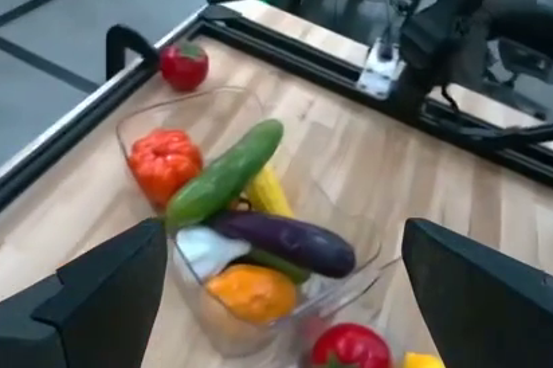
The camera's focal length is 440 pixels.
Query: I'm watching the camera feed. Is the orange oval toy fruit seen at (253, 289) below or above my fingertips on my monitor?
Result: Below.
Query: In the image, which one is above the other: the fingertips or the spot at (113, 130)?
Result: The spot at (113, 130).
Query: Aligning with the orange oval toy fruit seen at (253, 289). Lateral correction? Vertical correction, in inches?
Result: Left 0.4 inches; down 7.2 inches.
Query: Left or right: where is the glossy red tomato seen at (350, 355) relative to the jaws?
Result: Right.
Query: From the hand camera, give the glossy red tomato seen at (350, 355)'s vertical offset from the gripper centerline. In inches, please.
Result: Down 8.5 inches.
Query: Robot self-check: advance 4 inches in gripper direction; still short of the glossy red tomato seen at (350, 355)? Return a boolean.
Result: True
